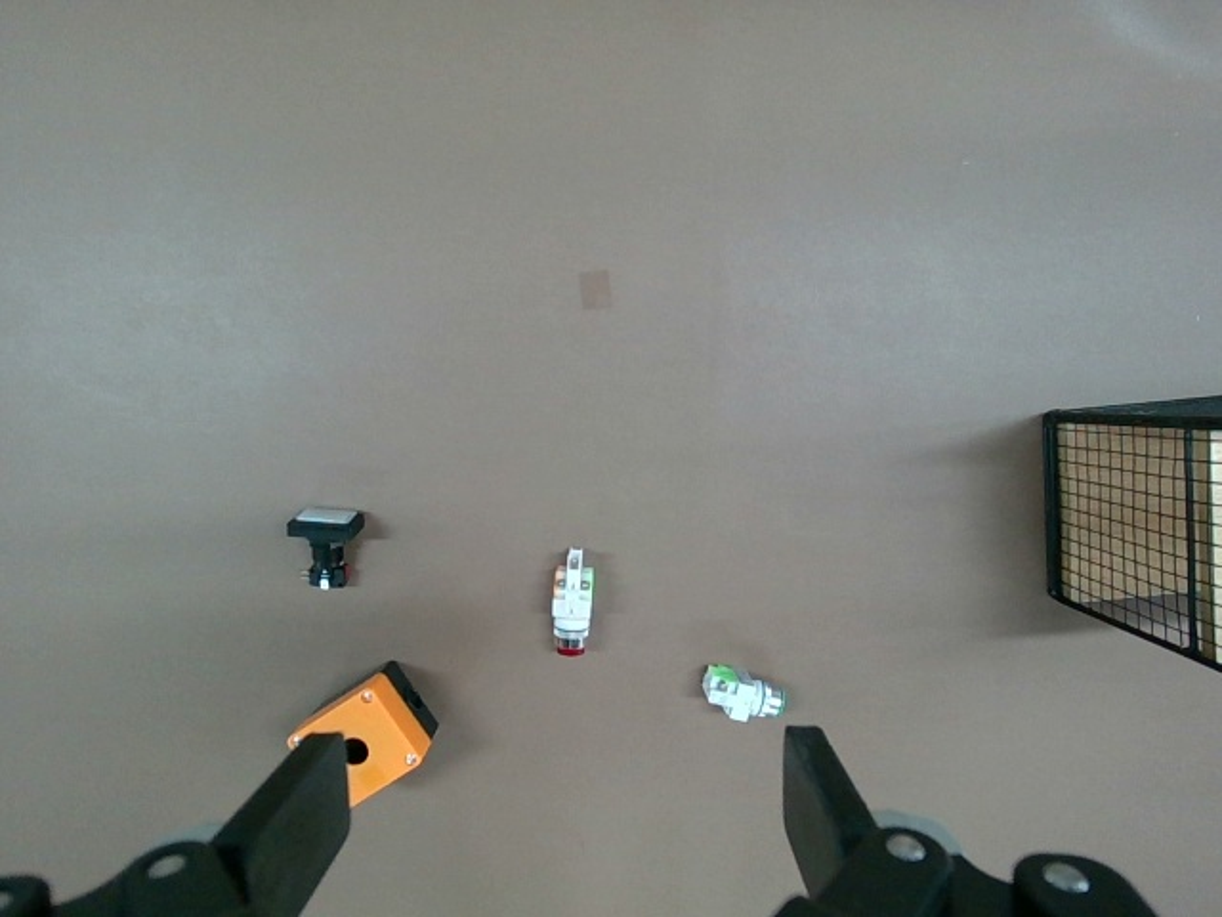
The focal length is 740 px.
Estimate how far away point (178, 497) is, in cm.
59.6
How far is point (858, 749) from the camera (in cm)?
63.0
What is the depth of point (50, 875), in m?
0.62
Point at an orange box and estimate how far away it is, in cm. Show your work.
Location: (363, 730)
Endpoints: (338, 698), (394, 780)
Apparent size = sqrt((394 - 338)**2 + (780 - 698)**2) = 99 px
Actual size ~ 7.5 cm
Distance = focal length * actual size / apparent size = 740 * 7.5 / 99 = 56.1 cm
